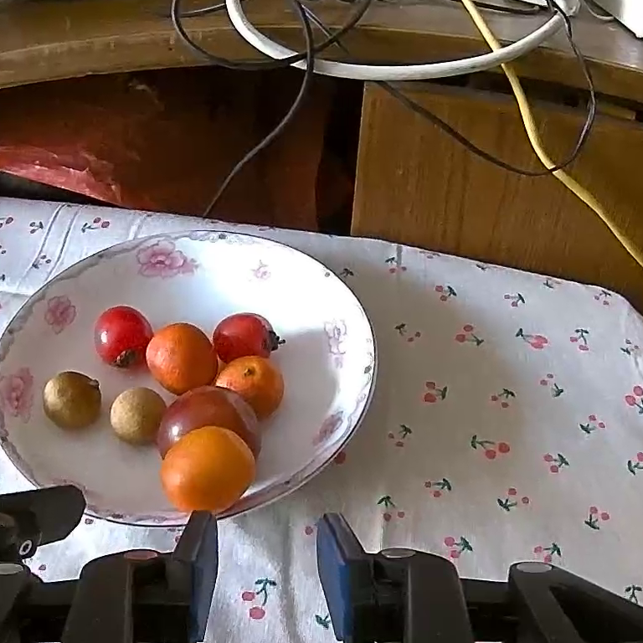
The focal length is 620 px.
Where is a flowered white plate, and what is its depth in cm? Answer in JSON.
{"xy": [206, 275], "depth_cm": 34.4}
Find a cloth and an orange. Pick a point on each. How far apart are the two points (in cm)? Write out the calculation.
Cloth: pixel (517, 430), depth ≈ 28.4 cm
Orange: pixel (210, 465), depth ≈ 21.3 cm
Difference in the image plane ≈ 14.0 cm
Depth difference = 28.4 − 21.3 = 7.1 cm
Distance = √(difference in the image plane² + depth difference²) = √(14.0² + 7.1²) = 15.7 cm
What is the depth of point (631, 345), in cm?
30.9
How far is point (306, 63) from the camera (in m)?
0.265
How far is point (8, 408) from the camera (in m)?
0.269
